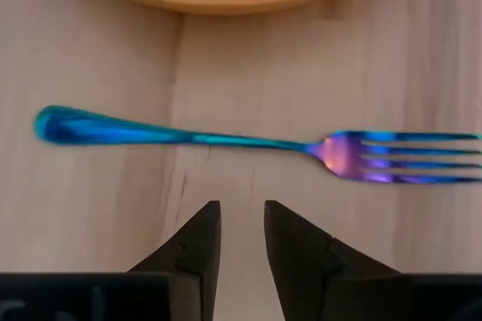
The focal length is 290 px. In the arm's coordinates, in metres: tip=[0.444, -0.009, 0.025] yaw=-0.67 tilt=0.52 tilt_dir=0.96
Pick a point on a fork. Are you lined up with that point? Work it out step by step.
Fork: at (257, 143)
Spot straight below the gripper: (243, 212)
Gap right in the picture ≈ 0.007 m
Gap up in the picture ≈ 0.032 m
Picture right, in the arm's axes = (cos(yaw), sin(yaw)) = (cos(-0.67), sin(-0.67)) = (0.784, -0.621)
Picture up, in the arm's axes = (-sin(yaw), cos(yaw)) = (0.621, 0.784)
Move = gap right · picture right + gap up · picture up = 0.007 · (0.784, -0.621) + 0.032 · (0.621, 0.784) = (0.025, 0.021) m
Goal = tip + move = (0.444, -0.009) + (0.025, 0.021) = (0.469, 0.012) m
Distance to move = √(0.025² + 0.021²) = 0.033 m
Lined up (within 0.02 m)? 0.033 ≥ 0.02, so no
